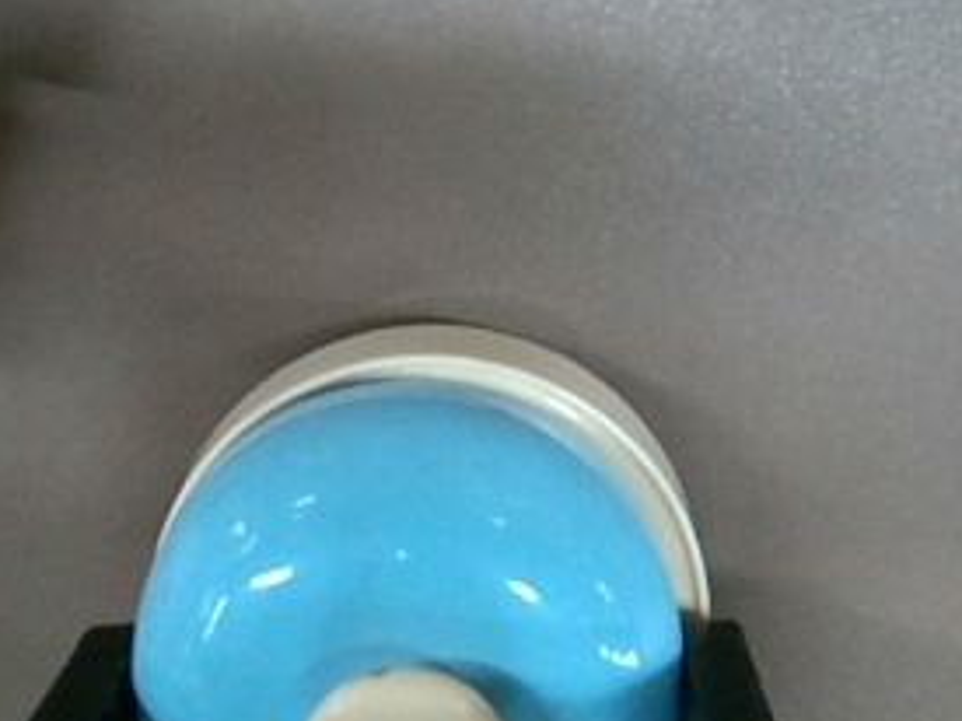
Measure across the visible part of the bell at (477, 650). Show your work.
True size ≈ 5.4 cm
Edge pixels: (153, 577), (679, 696)
Size in the image = √((679 − 153)² + (696 − 577)²) = 539 px
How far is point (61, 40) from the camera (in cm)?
16.2
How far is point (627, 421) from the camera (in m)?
0.158
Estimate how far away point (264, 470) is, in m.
0.135
